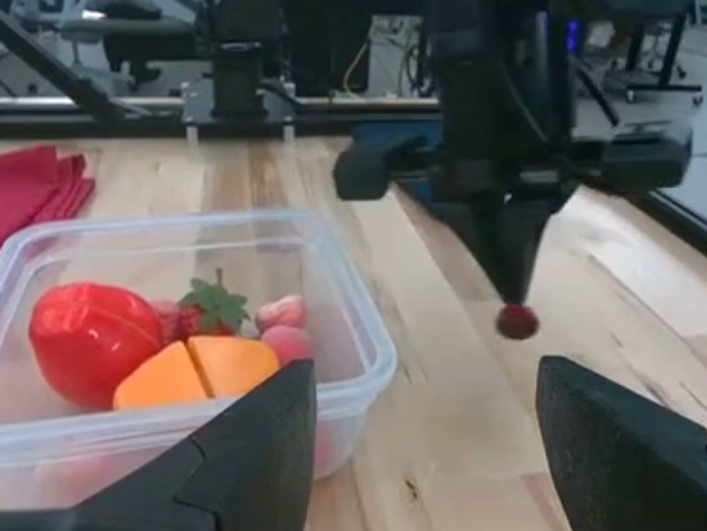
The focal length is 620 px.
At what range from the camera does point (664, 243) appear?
0.508 metres

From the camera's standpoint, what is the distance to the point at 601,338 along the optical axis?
38.5 cm

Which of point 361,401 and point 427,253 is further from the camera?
point 427,253

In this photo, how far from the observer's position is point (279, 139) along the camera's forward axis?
27.68 inches

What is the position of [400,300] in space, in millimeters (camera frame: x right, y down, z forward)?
(32, 24, 414)

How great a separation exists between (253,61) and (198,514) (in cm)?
67.9

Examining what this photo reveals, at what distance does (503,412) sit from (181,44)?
3.112 ft

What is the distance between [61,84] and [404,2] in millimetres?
705

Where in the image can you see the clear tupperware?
(328, 317)

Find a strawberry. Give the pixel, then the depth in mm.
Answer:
(217,302), 329 mm

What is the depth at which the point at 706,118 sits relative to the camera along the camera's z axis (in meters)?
4.001

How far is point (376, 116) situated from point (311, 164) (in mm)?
150

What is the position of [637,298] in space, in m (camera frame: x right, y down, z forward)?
(0.202, 0.024, 0.429)

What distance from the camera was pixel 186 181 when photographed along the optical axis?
0.584m

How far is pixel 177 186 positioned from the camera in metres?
0.569

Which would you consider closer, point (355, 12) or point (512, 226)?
point (512, 226)

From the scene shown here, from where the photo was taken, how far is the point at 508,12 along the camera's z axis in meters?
0.273

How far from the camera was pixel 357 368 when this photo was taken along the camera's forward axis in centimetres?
26.7
